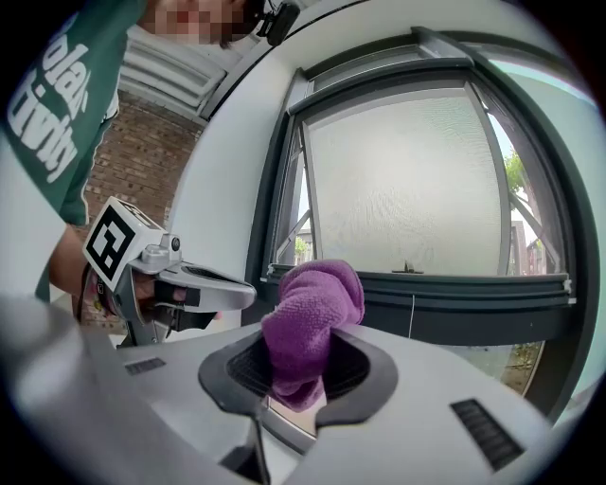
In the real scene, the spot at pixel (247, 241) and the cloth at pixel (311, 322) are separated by 43.9 centimeters, point to point.
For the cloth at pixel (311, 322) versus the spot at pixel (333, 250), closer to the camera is the cloth at pixel (311, 322).
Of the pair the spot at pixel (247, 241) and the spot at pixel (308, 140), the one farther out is the spot at pixel (308, 140).
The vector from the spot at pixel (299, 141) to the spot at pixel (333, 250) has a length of 53.4 centimeters.
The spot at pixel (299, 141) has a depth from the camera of 58.6 centimeters.
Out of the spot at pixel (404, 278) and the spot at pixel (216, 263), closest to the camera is the spot at pixel (404, 278).
